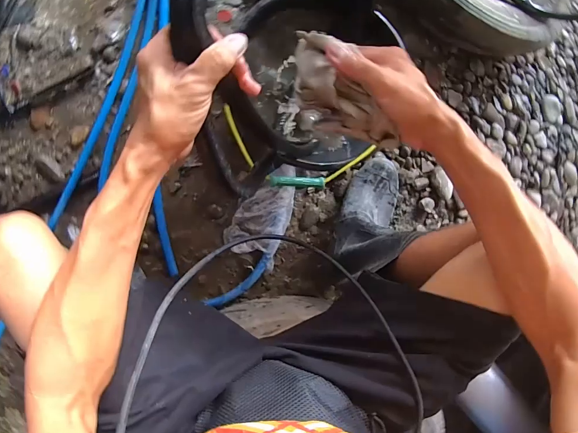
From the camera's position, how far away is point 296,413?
322 millimetres

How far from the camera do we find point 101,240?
0.248 meters

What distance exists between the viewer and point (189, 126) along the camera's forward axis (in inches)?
10.24

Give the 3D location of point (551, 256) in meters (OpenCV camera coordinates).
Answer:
(0.221, 0.025, 0.242)

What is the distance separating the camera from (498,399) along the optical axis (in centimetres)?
67.1

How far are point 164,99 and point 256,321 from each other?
1.403 ft

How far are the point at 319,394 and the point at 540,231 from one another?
27.1 cm

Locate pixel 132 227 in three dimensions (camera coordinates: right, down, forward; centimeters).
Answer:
(-12.6, 0.6, 27.1)

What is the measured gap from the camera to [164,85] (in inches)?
9.74

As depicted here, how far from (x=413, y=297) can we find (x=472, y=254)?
0.288 feet

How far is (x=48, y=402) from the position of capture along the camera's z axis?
0.684 feet

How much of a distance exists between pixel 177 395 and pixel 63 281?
17.2cm

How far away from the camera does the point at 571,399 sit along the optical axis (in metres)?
0.183

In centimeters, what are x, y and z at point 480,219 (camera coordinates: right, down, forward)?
(17.7, -0.2, 29.9)

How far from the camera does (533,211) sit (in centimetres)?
25.9

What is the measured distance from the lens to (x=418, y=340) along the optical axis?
36.1 centimetres
